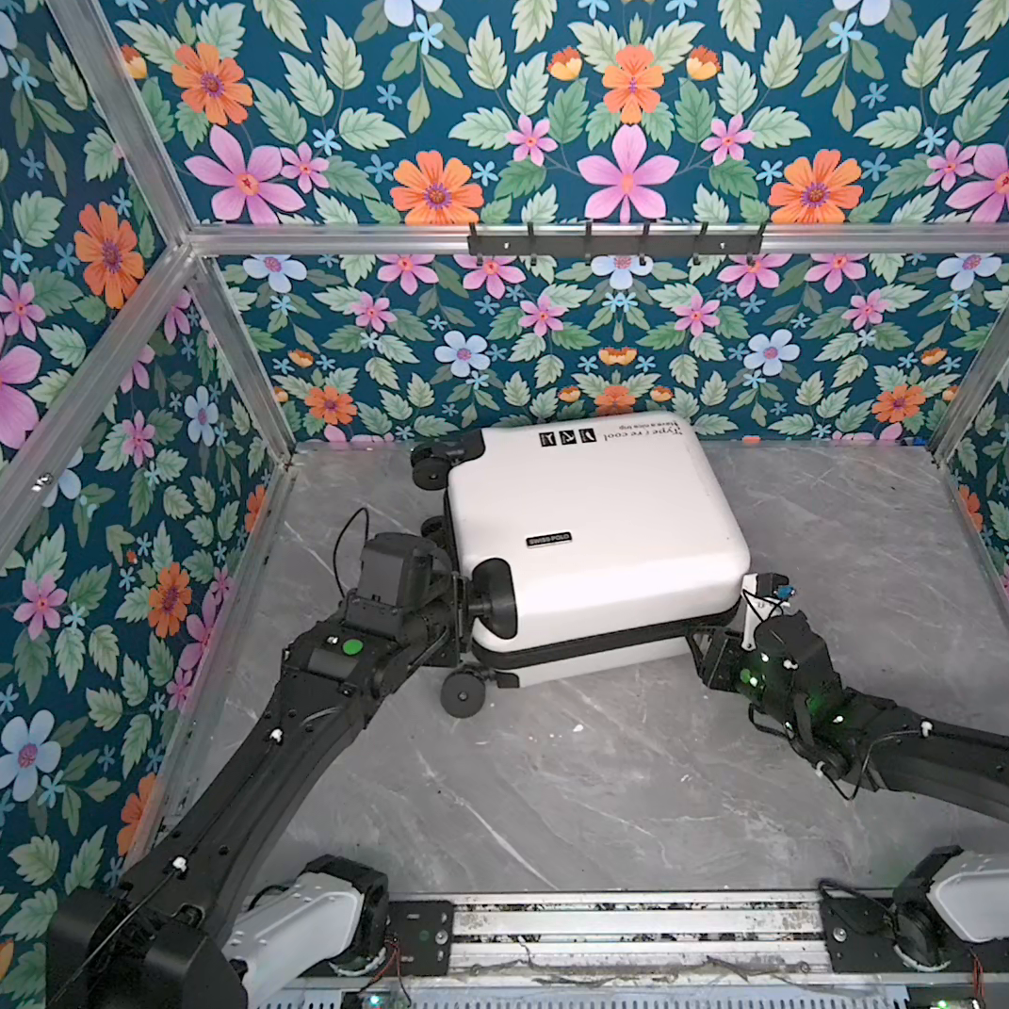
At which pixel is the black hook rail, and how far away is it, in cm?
(529, 244), 93.3 cm
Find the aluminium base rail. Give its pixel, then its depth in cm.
(558, 937), 76.1 cm
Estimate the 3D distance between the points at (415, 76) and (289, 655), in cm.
66.7
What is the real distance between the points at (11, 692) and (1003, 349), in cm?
136.2
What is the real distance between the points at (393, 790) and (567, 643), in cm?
28.8
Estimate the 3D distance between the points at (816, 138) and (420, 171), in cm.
50.0
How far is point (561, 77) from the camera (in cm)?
80.2
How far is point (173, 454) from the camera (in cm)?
96.0
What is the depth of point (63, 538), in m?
0.76
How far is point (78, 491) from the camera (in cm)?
78.1
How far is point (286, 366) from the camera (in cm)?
112.8
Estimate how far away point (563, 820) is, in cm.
83.4
